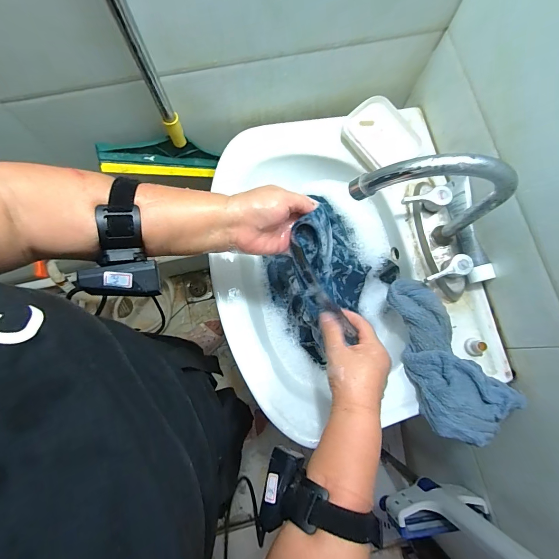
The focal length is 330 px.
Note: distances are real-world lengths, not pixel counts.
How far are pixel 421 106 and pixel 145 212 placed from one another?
18.82 inches

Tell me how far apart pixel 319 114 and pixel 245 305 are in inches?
13.23

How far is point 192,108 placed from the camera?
0.477 metres

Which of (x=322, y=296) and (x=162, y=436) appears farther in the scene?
(x=322, y=296)

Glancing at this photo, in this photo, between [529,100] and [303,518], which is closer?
[303,518]

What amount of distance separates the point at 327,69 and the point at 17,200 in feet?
1.365

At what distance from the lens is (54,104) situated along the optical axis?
42.2cm

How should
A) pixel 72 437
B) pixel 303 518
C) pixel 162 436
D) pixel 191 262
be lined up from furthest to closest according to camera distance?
pixel 191 262
pixel 303 518
pixel 162 436
pixel 72 437

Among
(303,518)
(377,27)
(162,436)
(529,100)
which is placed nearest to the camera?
(162,436)

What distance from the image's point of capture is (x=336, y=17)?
15.59 inches

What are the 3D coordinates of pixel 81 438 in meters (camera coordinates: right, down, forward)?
(-0.109, 0.088, 0.180)

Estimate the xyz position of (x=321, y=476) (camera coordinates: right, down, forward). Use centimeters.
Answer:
(3.7, 17.5, 29.1)

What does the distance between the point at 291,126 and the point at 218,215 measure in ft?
0.944

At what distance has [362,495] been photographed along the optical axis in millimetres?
278

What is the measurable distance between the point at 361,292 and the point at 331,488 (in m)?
0.328

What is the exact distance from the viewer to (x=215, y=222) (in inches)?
12.72

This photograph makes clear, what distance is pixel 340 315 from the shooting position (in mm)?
378

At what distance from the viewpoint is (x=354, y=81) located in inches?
19.50

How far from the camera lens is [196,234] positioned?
320 millimetres

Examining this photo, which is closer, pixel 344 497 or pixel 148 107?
pixel 344 497

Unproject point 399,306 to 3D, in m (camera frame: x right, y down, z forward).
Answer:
(0.167, 0.038, 0.455)

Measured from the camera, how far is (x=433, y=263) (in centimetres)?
48.8

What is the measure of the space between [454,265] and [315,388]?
26.6cm
